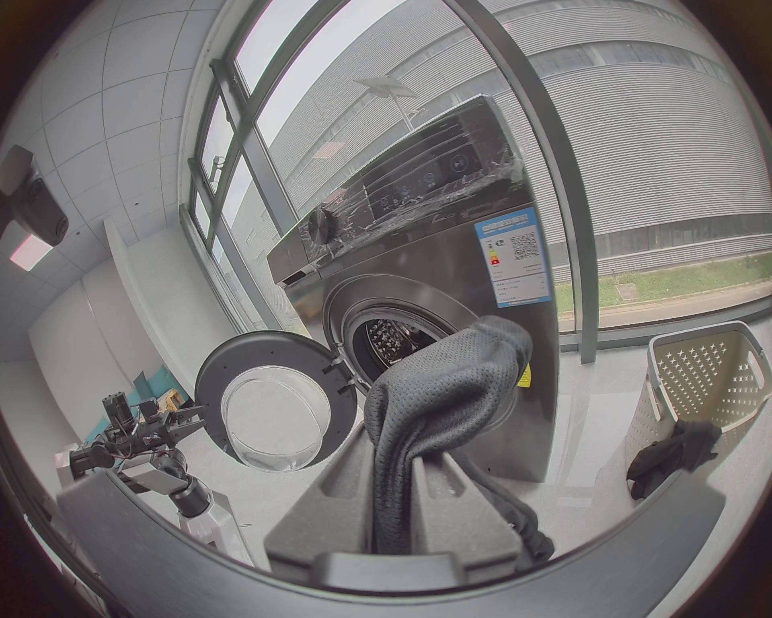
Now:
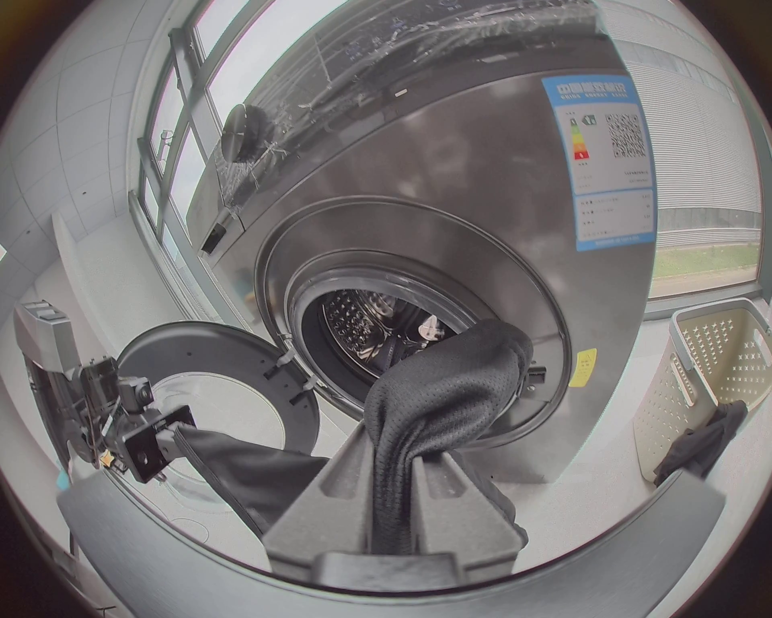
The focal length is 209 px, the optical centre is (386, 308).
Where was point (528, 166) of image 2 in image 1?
[468, 269]
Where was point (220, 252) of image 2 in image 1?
[298, 286]
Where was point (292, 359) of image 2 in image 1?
[342, 361]
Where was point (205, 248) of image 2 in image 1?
[286, 281]
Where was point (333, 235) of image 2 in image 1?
[377, 290]
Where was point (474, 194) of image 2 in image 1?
[444, 281]
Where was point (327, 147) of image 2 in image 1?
[374, 250]
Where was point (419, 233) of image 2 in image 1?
[421, 295]
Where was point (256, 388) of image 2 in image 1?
[315, 379]
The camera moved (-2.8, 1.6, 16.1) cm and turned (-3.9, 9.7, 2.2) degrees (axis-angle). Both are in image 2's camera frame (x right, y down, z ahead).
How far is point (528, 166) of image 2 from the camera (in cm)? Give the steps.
Same point in image 1: (468, 269)
Lens distortion: too large to triangulate
Depth by eye ~ 9.4 cm
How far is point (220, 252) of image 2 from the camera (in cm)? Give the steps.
Same point in image 1: (298, 286)
Lens distortion: too large to triangulate
Depth by eye ~ 28.2 cm
